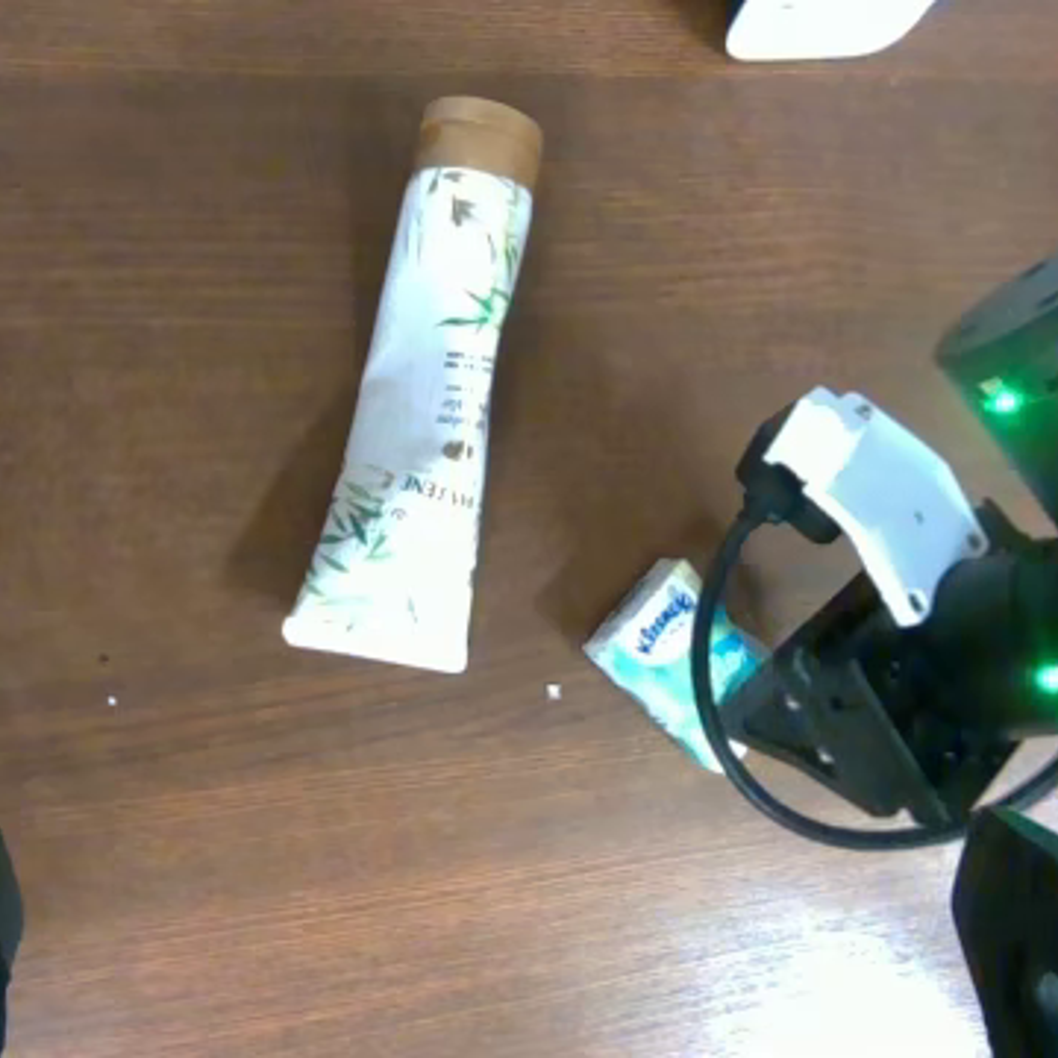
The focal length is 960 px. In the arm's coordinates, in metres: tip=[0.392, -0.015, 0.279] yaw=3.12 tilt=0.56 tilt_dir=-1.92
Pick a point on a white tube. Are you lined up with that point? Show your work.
White tube: pixel (383, 606)
Going straight down, the gripper lands at: (347, 668)
Error right in the picture: about 0.011 m
Error up in the picture: about 0.025 m
Picture right, in the arm's axes = (cos(yaw), sin(yaw)) = (cos(3.12), sin(3.12)) = (-1.000, 0.022)
Picture up, in the arm's axes = (-sin(yaw), cos(yaw)) = (-0.022, -1.000)
Move = error right * picture right + error up * picture up = 0.011 * (-1.000, 0.022) + 0.025 * (-0.022, -1.000) = (-0.012, -0.025) m
New position = tip + move = (0.392, -0.015) + (-0.012, -0.025) = (0.380, -0.040) m
Distance to move = sqrt((-0.012)^2 + (-0.025)^2) = 0.028 m
Lined up (within 0.02 m)? 0.028 >= 0.02, so no
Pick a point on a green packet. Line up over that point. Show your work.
Green packet: pixel (639, 648)
Going straight down, the gripper lands at: (347, 668)
Error right in the picture: about 0.111 m
Error up in the picture: about 0.009 m
Picture right, in the arm's axes = (cos(yaw), sin(yaw)) = (cos(3.12), sin(3.12)) = (-1.000, 0.022)
Picture up, in the arm's axes = (-sin(yaw), cos(yaw)) = (-0.022, -1.000)
Move = error right * picture right + error up * picture up = 0.111 * (-1.000, 0.022) + 0.009 * (-0.022, -1.000) = (-0.111, -0.007) m
New position = tip + move = (0.392, -0.015) + (-0.111, -0.007) = (0.281, -0.022) m
Distance to move = sqrt((-0.111)^2 + (-0.007)^2) = 0.111 m
Lined up before moving (within 0.02 m)? 0.111 >= 0.02, so no
